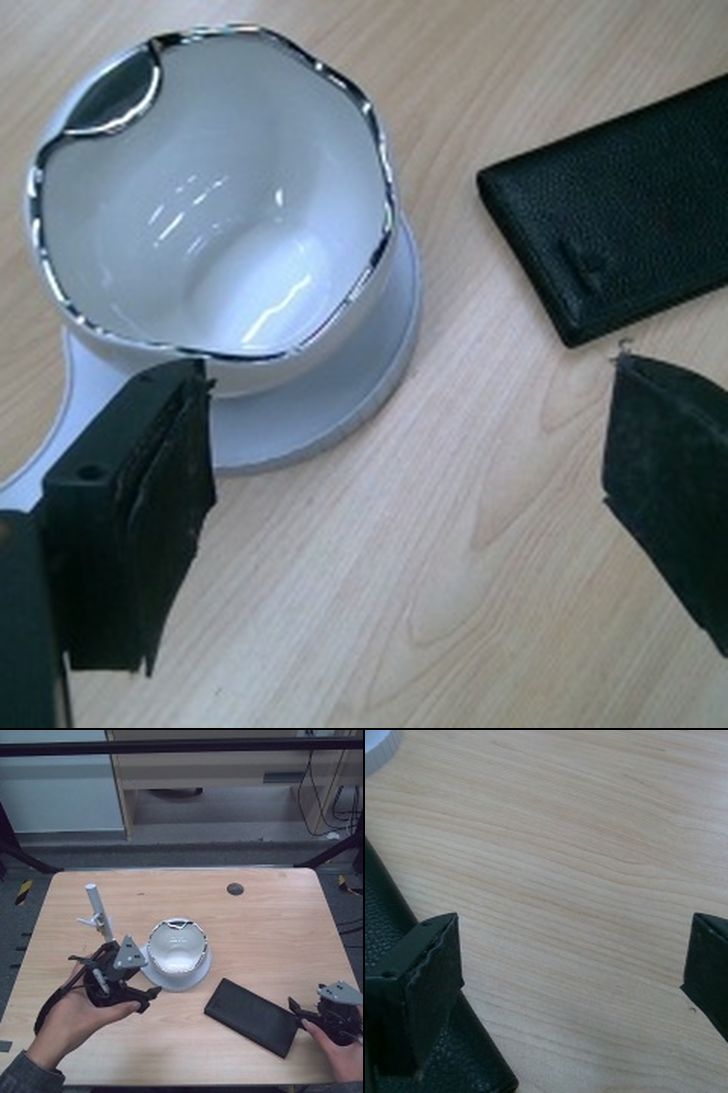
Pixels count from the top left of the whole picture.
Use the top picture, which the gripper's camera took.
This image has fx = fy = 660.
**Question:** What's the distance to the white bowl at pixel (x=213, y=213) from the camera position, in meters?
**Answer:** 0.30 meters

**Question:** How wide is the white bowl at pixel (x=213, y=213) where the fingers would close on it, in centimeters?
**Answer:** 12 centimeters

